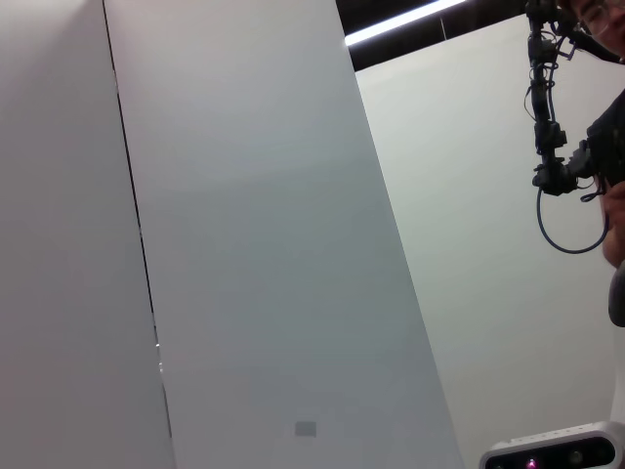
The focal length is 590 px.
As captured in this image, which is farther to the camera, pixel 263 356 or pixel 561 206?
pixel 561 206

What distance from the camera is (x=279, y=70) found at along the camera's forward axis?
0.999 metres

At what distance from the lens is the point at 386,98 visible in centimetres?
242.4

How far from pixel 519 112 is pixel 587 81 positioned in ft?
0.980

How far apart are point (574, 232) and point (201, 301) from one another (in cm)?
162.9

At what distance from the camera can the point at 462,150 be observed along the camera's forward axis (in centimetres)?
227.9

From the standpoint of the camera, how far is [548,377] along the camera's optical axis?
6.589 ft

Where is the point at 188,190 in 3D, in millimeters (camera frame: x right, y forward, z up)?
(-194, 987, 79)

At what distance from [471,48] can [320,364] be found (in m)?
1.890

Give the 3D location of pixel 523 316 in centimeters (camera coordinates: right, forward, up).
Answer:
(75.5, 207.7, -27.3)

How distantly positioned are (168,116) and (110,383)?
1.532 ft

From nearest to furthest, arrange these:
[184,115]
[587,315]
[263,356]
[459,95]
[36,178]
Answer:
[36,178]
[263,356]
[184,115]
[587,315]
[459,95]

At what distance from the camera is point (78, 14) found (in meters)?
1.035

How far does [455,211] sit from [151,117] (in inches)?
57.14

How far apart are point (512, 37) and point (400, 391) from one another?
76.06 inches

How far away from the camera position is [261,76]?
1005mm

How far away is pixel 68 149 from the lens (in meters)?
0.874

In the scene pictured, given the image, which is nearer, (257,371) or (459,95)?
(257,371)

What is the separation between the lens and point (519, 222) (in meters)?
2.158

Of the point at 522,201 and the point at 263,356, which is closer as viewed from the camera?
the point at 263,356

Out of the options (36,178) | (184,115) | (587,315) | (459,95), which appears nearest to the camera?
(36,178)

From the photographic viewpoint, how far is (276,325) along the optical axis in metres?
0.894

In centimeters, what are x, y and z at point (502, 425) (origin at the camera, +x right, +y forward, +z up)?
(66.0, 201.8, -63.3)
